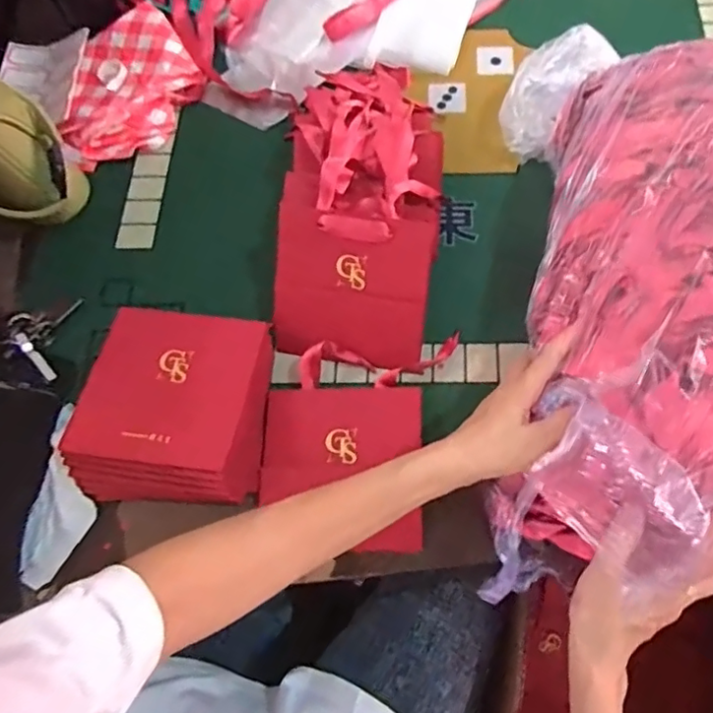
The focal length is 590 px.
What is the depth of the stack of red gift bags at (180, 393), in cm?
51.8
